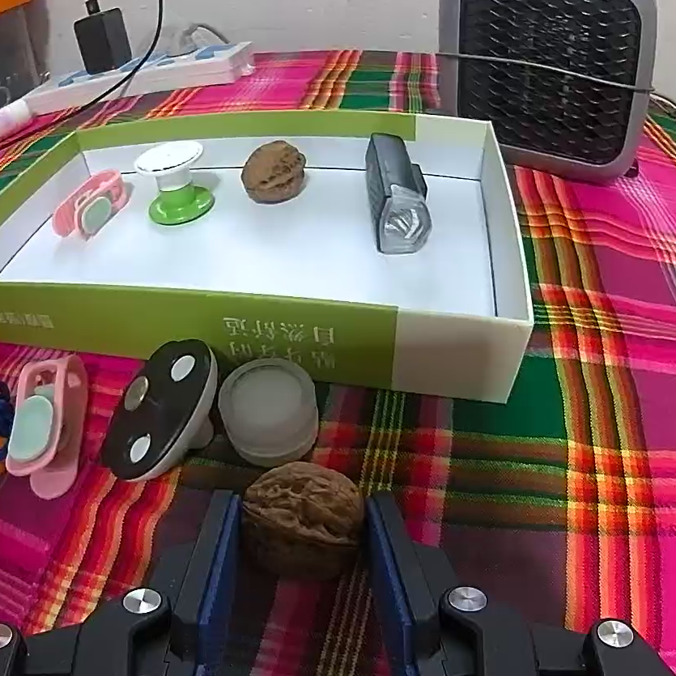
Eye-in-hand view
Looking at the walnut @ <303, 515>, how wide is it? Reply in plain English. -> The walnut @ <303, 515>: about 27mm.
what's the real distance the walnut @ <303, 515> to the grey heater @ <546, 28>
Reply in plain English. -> Around 242mm, point to point.
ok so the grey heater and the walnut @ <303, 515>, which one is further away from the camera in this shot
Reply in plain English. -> The more distant is the grey heater.
